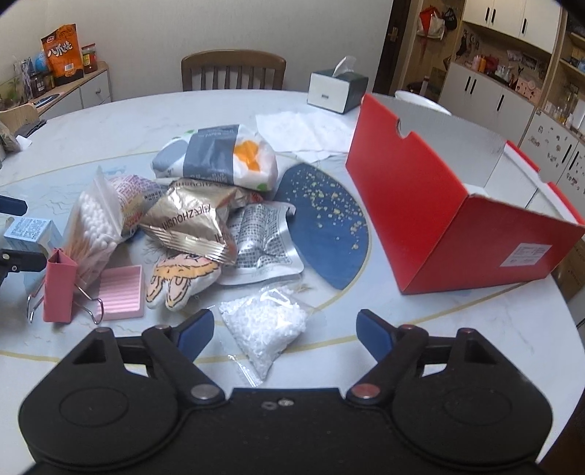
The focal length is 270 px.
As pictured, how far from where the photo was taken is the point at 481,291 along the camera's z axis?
0.231 metres

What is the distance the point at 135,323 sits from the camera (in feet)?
0.565

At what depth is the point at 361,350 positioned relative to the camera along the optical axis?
182 millimetres

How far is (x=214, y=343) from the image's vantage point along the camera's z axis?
173 millimetres

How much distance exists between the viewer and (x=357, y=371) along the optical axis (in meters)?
0.171

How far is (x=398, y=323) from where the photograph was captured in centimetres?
20.0

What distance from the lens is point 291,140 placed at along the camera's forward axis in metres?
0.379

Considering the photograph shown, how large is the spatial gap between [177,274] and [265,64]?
3.622 ft

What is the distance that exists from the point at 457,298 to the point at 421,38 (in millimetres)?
3181

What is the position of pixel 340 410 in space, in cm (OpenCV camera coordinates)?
(1.2, 3.5, 5.1)

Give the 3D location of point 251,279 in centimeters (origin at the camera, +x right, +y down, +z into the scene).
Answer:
(-2.7, 2.2, 20.5)

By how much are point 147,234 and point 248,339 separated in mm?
133

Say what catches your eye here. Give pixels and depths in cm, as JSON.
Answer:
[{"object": "tissue box", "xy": [336, 91], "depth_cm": 47.1}, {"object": "gold snack bag", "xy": [194, 223], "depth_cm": 19.5}, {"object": "red box", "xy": [450, 219], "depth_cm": 15.6}, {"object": "dark blue mat", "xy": [329, 223], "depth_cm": 26.8}, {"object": "cartoon-print mitt", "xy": [179, 281], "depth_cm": 16.5}, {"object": "tissue pack", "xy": [219, 157], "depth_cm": 22.6}]

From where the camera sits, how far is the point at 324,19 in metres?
0.878

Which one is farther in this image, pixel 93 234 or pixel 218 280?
pixel 218 280

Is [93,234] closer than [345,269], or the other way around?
[93,234]

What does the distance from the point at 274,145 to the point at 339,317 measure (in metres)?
0.264

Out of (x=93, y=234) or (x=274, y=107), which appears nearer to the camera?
(x=93, y=234)
